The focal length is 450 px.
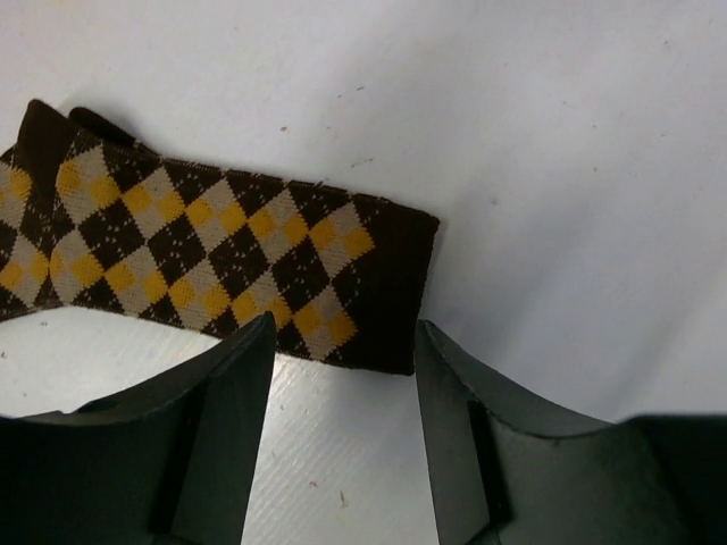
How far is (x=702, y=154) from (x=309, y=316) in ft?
0.593

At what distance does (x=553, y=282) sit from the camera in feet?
0.625

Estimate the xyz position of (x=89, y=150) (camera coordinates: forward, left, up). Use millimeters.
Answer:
(190, 118, 54)

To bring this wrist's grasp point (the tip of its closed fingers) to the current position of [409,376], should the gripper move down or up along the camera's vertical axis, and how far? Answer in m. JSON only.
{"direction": "down", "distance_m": 0.027}

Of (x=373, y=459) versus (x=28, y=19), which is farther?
(x=28, y=19)

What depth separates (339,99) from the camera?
0.206m

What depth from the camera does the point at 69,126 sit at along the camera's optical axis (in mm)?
190

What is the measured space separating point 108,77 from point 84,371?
5.73 inches

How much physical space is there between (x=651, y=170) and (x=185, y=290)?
0.687 ft

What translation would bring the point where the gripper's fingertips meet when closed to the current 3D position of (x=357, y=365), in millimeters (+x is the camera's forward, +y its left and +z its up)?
(38, -4, -20)

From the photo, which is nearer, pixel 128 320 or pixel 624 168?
pixel 624 168

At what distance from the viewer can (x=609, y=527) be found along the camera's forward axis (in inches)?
1.59

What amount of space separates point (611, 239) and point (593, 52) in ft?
0.272

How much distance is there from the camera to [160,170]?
0.202m

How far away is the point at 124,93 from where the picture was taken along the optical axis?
0.715 feet

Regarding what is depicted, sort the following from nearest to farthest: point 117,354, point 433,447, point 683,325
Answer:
1. point 433,447
2. point 683,325
3. point 117,354

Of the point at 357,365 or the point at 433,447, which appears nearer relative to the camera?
the point at 433,447

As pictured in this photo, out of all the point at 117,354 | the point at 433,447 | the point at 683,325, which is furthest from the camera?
the point at 117,354

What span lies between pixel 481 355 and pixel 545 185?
0.079 m

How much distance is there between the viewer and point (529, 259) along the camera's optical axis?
192 millimetres

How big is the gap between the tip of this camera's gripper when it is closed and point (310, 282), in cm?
4.8

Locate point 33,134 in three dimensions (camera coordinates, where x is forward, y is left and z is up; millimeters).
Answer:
(197, 147, 63)

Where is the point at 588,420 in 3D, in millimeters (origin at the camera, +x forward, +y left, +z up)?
(72, -37, -24)

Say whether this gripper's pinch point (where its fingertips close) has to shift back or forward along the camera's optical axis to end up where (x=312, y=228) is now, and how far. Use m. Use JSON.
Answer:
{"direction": "forward", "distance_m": 0.042}

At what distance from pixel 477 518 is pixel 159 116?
219 mm

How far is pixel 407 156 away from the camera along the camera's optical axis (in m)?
0.201

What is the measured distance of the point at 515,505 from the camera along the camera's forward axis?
0.060m
